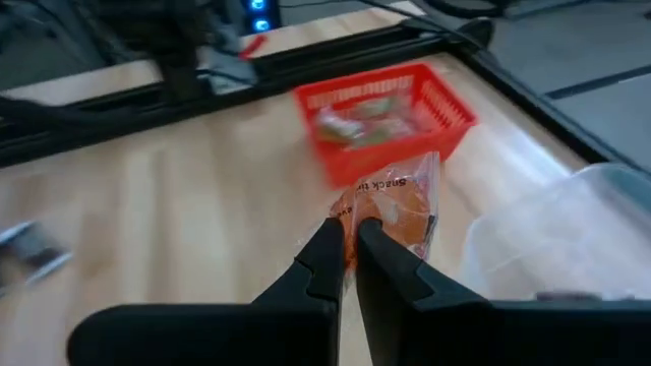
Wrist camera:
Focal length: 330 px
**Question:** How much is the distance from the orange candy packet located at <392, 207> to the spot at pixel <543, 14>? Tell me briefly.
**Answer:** It's about 290.5 centimetres.

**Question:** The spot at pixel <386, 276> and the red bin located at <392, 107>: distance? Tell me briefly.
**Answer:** They're about 31.5 centimetres apart.

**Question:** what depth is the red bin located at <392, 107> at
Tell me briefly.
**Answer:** The red bin located at <392, 107> sits about 36.1 centimetres away.

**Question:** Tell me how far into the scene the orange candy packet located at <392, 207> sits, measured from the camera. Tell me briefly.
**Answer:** The depth is 10.9 centimetres.

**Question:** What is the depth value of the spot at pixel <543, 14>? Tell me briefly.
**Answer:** 229.2 centimetres or so.

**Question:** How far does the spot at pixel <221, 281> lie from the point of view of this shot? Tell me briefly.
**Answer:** Approximately 27.2 centimetres.

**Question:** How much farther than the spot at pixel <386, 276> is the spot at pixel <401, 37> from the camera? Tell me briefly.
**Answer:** by 42.8 centimetres

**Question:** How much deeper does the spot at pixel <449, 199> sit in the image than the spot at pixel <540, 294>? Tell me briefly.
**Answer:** 6.4 centimetres farther.

